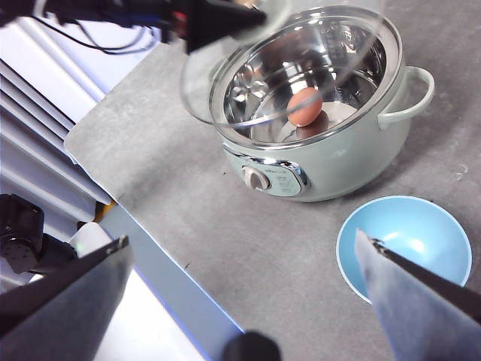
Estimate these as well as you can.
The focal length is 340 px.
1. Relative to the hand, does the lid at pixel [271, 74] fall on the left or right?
right
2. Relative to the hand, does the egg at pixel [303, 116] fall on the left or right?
right
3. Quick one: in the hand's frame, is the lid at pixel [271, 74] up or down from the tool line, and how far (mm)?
37 up
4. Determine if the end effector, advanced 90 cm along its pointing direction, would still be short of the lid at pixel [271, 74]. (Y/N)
N
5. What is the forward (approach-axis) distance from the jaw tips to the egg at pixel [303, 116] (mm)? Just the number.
330
